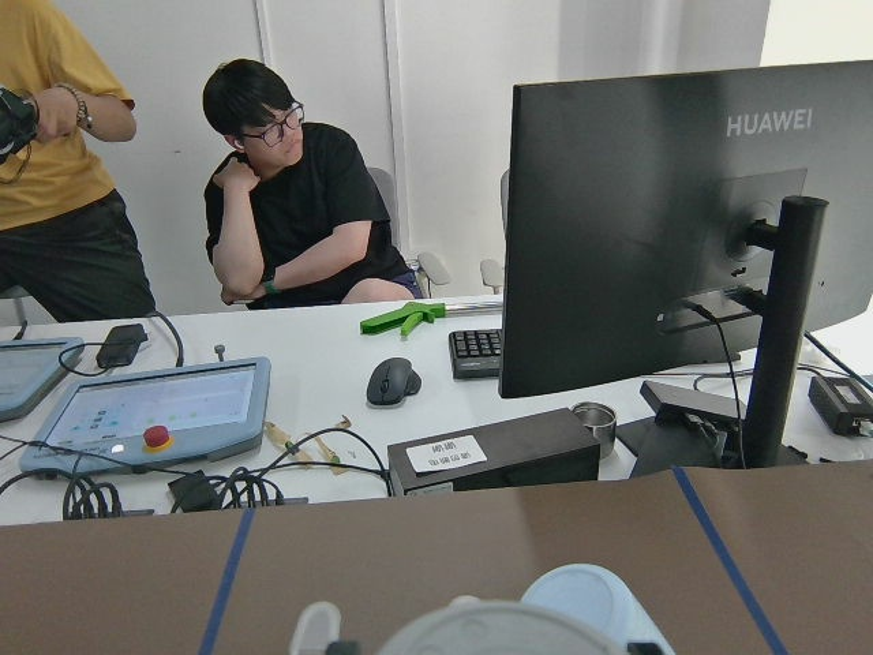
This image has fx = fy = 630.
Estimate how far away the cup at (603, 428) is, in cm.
79.7
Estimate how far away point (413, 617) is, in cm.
46.5
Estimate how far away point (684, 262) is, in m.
0.643
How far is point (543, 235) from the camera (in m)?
0.580
